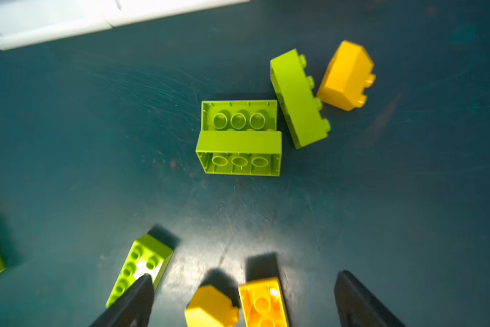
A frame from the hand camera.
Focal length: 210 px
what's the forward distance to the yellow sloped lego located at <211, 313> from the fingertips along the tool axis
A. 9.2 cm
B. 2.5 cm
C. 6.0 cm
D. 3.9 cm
D
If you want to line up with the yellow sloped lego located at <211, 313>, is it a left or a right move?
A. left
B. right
A
